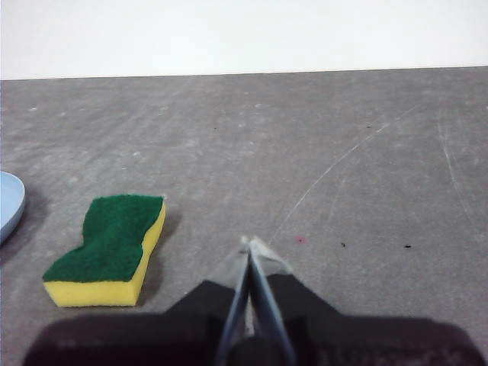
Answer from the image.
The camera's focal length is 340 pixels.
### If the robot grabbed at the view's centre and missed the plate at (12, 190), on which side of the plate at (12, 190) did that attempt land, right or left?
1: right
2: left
1

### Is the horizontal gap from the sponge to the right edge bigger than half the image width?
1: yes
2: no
1

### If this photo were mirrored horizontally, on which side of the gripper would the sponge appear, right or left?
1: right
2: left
1

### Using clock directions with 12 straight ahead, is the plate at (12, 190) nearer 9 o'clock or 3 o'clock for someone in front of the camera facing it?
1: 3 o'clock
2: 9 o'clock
1

